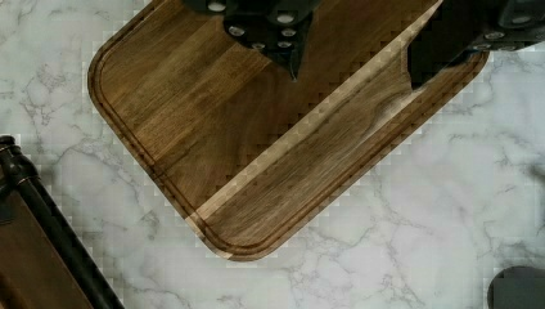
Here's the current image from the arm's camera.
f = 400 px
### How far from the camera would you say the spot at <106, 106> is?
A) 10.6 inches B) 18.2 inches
B

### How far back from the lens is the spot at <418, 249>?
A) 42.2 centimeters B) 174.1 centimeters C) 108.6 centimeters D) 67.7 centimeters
A

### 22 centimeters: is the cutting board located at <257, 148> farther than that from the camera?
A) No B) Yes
B

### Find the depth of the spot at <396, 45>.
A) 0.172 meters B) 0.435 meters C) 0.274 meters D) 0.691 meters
B

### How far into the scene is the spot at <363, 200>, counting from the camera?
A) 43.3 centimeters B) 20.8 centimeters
A

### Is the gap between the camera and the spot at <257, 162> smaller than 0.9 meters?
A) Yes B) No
A

